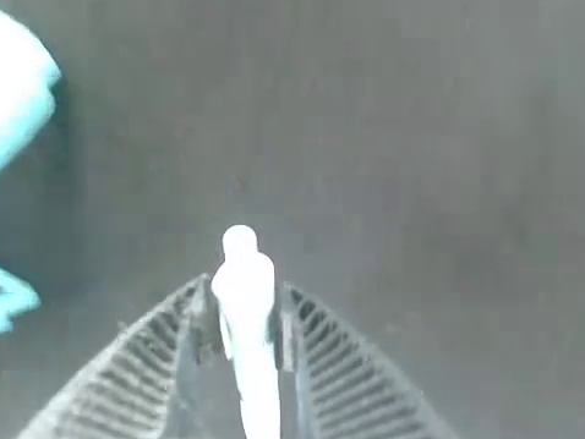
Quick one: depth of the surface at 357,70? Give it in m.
Around 0.288 metres.
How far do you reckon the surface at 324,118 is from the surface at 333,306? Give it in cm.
Close to 9.7 centimetres.
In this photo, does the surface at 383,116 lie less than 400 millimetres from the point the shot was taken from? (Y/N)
Y
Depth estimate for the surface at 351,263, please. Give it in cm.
That's 29.0 centimetres.
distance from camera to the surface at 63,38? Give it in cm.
26.2 centimetres or so.
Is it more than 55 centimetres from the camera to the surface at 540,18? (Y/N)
N
